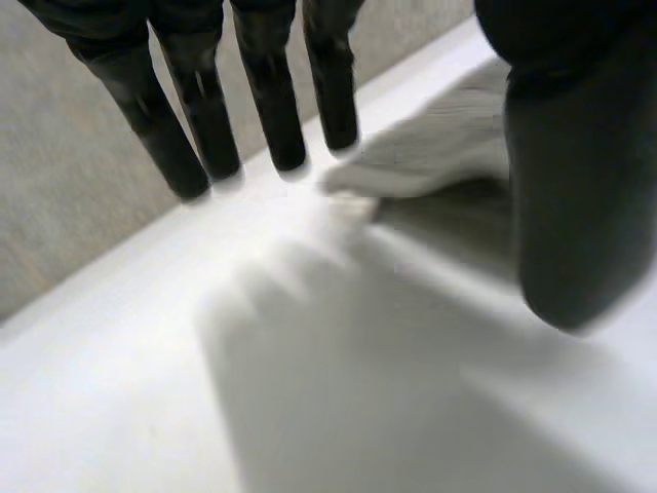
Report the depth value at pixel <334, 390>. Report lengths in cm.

20.6cm, roughly.

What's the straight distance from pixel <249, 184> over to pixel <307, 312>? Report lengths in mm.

Somewhere around 266mm.

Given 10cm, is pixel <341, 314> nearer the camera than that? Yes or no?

No.

